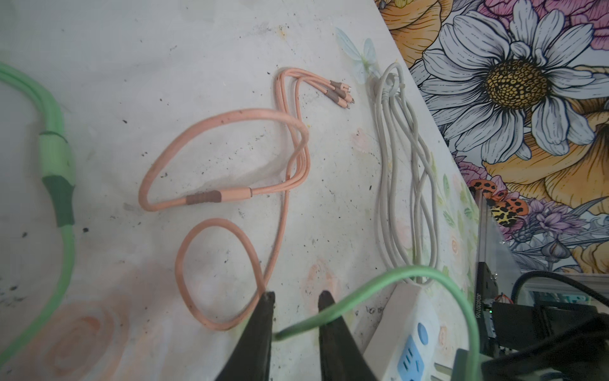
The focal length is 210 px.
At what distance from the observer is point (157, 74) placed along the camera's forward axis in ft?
0.482

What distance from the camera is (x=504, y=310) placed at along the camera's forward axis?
0.335 meters

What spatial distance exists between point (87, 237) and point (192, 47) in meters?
0.140

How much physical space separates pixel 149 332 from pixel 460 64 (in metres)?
0.632

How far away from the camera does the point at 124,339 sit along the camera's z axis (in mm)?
108

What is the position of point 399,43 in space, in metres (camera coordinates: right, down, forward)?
(0.241, -0.304, 0.499)

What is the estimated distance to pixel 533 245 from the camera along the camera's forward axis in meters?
0.563

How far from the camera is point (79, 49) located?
4.89 inches

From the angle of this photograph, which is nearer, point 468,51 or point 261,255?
point 261,255

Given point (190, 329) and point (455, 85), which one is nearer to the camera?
point (190, 329)

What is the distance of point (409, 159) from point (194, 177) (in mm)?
329

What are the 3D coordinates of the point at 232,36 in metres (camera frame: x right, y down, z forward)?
(-0.058, -0.124, 0.193)

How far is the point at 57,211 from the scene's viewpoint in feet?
0.340

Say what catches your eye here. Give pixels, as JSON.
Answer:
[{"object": "green cable", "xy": [411, 272]}]

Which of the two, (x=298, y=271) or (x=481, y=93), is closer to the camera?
(x=298, y=271)

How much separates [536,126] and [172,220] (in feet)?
2.172

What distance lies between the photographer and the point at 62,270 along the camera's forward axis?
100 millimetres

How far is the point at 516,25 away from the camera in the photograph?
38.7cm
